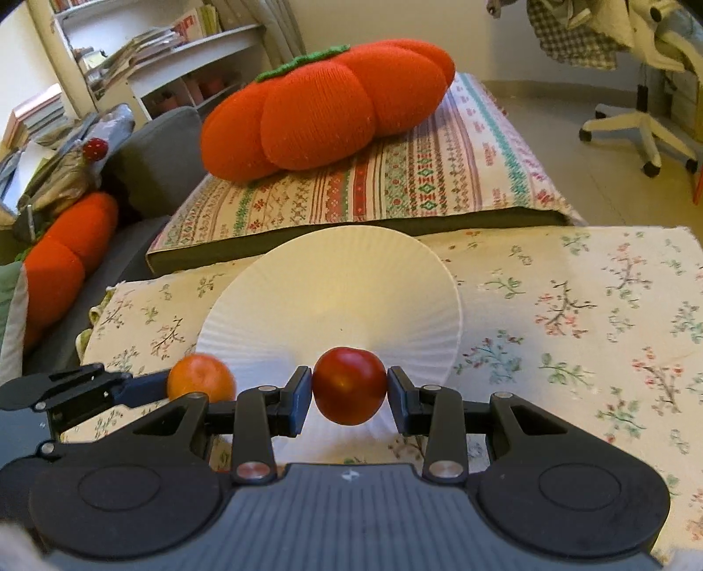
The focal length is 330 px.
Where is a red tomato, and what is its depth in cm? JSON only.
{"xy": [347, 377], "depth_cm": 13.4}
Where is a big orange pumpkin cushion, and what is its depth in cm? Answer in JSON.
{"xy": [306, 113], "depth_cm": 28.1}
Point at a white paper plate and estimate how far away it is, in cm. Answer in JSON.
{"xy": [372, 288], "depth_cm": 27.0}
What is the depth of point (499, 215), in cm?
28.3
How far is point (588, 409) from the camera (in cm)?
17.0
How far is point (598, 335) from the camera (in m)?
0.199
